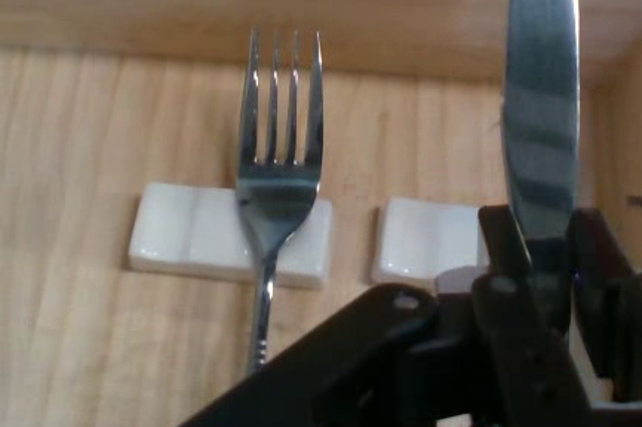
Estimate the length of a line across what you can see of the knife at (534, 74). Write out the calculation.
Actual size ≈ 1.5 cm
Endpoints: (504, 74), (578, 74)
Apparent size = 578 - 504 = 74 px
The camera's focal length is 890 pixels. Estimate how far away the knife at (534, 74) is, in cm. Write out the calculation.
Depth = focal length · actual size / apparent size = 890 · 1.5 / 74 = 18.0 cm
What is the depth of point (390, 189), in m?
0.375
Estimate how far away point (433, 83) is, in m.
0.397
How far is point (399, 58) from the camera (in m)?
0.383
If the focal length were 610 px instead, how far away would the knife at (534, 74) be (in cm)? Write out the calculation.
Depth = focal length · actual size / apparent size = 610 · 1.5 / 74 = 12.4 cm
